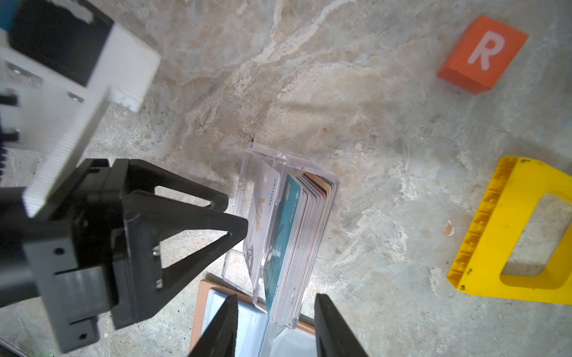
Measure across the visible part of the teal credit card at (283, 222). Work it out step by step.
Real span ≈ 7.9 cm
Edge pixels: (265, 294), (295, 180)
Span in the image = √((295 - 265)² + (294 - 180)²) = 118 px
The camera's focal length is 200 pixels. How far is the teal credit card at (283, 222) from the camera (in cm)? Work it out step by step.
Distance = focal length × real span / span in the image = 200 × 7.9 / 118 = 13.4 cm
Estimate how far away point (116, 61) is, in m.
0.09
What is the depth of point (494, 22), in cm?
12.1
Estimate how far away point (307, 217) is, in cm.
11.4
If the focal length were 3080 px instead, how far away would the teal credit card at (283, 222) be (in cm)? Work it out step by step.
Distance = focal length × real span / span in the image = 3080 × 7.9 / 118 = 206.2 cm
